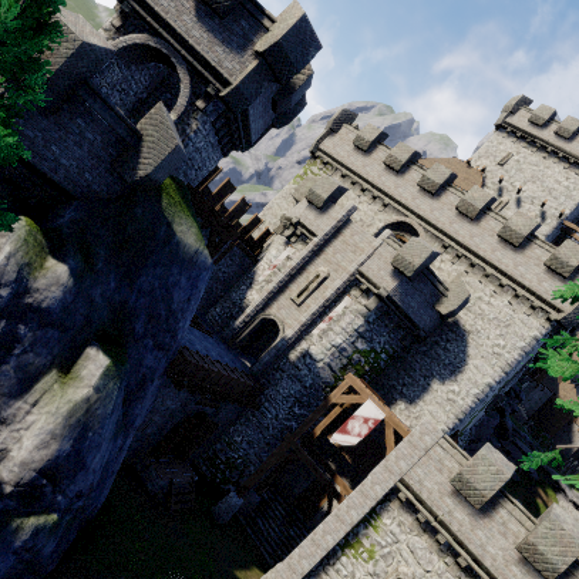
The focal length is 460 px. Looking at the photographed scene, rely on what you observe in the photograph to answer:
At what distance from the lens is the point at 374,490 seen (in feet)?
65.5

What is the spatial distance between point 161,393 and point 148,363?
3.45m

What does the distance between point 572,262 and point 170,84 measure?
896 inches

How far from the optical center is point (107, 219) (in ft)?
41.9

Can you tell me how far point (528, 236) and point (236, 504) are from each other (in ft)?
72.1

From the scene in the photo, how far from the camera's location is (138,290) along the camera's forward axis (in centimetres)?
1400

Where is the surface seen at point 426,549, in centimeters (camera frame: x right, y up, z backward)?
(549, -1058, -1914)

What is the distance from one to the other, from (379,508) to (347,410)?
26.3 ft

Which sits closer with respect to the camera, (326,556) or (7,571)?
(7,571)

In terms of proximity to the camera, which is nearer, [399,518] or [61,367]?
[61,367]

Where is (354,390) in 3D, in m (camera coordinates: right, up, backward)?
(3.39, -5.32, -24.49)

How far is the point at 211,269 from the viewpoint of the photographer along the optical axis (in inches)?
675

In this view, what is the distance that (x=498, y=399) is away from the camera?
3284 cm

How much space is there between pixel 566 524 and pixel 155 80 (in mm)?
23492

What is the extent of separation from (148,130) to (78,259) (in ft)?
13.4

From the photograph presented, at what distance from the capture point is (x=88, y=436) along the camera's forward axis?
1197 cm

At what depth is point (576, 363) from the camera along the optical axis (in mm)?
2741

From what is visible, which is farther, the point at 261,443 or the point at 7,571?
the point at 261,443

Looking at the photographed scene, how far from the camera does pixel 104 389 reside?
12.2 m

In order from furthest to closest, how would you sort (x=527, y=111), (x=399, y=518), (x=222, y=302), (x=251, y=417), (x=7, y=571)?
(x=527, y=111)
(x=222, y=302)
(x=251, y=417)
(x=399, y=518)
(x=7, y=571)

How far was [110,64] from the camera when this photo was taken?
15.2 metres

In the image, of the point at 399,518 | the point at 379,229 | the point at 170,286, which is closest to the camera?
the point at 170,286

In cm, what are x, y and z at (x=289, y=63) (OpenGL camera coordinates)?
(-4, 750, -1498)
